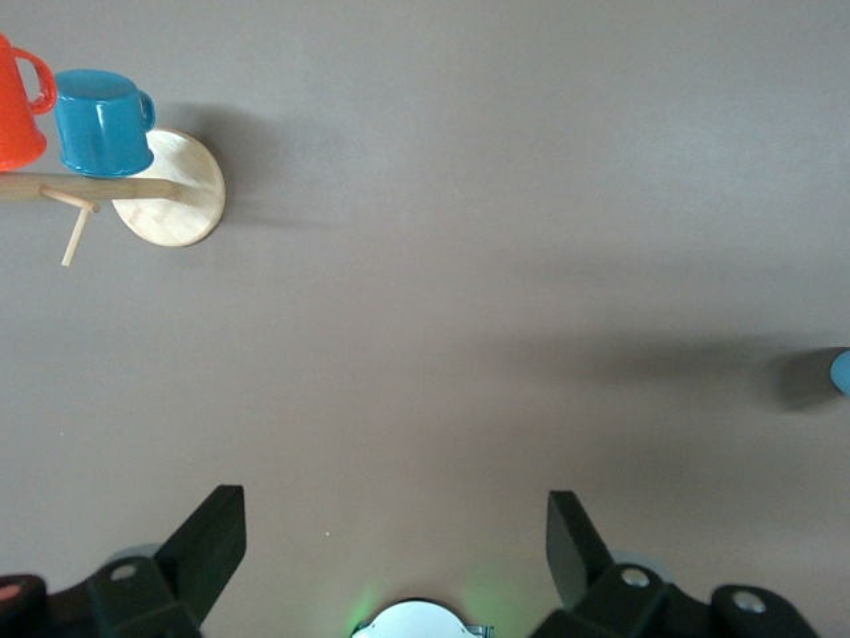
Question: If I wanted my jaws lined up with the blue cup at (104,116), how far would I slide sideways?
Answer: My estimate is 26.4 cm to the left.

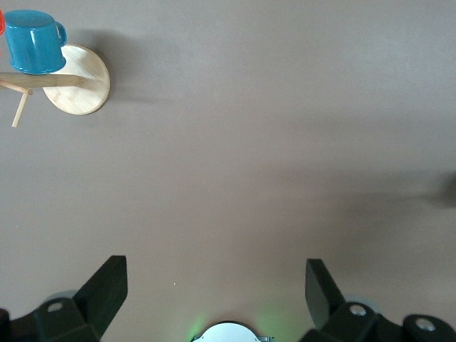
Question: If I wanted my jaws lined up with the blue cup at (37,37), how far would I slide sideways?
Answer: My estimate is 27.2 cm to the left.

